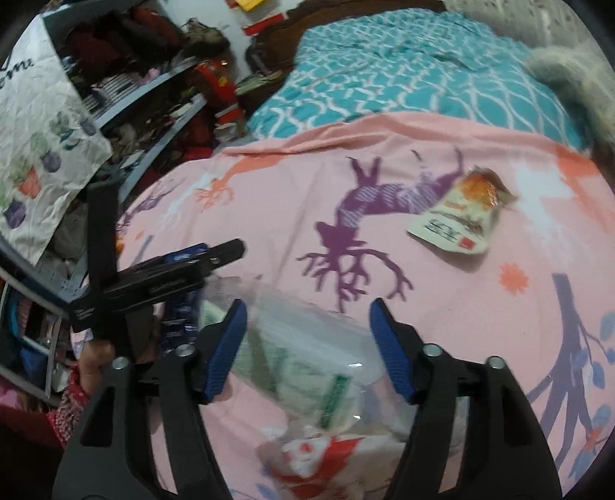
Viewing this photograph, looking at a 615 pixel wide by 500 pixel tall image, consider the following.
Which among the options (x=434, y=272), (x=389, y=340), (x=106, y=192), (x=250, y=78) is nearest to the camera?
(x=389, y=340)

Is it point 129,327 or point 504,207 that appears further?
point 504,207

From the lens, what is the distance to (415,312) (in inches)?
6.60

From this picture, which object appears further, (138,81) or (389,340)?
(138,81)

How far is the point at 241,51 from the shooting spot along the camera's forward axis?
148.9cm

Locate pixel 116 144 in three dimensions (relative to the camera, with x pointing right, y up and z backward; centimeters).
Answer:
(-109.8, 59.5, -93.1)

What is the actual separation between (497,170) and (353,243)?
0.724 ft

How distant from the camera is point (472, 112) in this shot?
30.4cm

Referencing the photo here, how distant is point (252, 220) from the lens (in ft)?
1.01

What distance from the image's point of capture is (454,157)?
25.5cm

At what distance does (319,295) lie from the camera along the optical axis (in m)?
0.21

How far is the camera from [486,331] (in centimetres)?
13.4

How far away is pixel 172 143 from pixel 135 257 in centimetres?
151.6

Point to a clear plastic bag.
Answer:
(307, 357)

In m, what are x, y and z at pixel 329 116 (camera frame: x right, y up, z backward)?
(0.046, 0.275, -0.442)

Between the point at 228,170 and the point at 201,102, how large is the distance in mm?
1579

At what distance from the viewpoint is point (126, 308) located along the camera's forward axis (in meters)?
0.12

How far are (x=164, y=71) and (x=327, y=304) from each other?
6.130 feet
